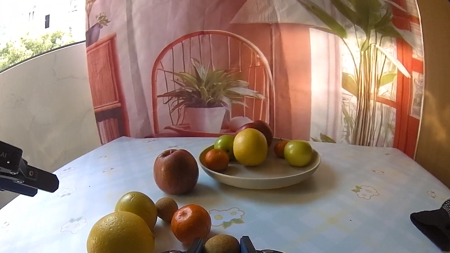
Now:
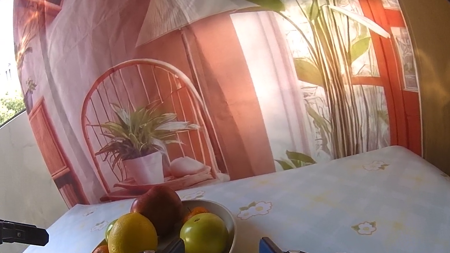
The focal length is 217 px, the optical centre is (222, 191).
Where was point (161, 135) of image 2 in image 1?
[230, 95]
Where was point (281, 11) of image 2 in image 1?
[344, 38]
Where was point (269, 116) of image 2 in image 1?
[315, 105]
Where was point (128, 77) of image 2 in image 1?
[216, 43]
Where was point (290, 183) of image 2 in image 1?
[330, 148]
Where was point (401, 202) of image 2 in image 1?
[397, 169]
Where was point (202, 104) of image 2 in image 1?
[272, 82]
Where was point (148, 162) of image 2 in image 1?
[210, 114]
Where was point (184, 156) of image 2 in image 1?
[245, 116]
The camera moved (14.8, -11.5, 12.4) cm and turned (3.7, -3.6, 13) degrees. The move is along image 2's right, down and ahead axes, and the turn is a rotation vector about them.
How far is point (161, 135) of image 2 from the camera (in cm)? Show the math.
In image 1: (230, 95)
Lens distortion: too large to triangulate
Depth ≈ 48.8 cm
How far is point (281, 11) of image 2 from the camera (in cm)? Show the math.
In image 1: (344, 38)
Lens distortion: too large to triangulate
Depth ≈ 30.1 cm
